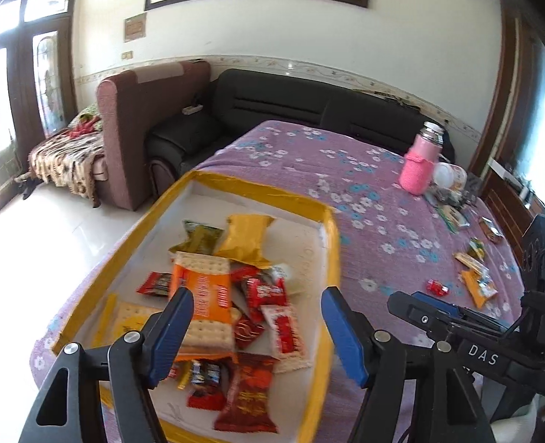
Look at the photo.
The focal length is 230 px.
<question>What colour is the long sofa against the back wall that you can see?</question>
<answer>Black</answer>
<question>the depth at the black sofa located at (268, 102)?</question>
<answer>142.2 cm</answer>
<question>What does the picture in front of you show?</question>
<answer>A container of wrapped snacks sits on a patterned tablecloth in a room with dark seating, with more items on the table and black gripper parts in the foreground.</answer>
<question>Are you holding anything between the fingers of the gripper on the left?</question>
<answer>No, there is nothing gripped between those fingers.</answer>
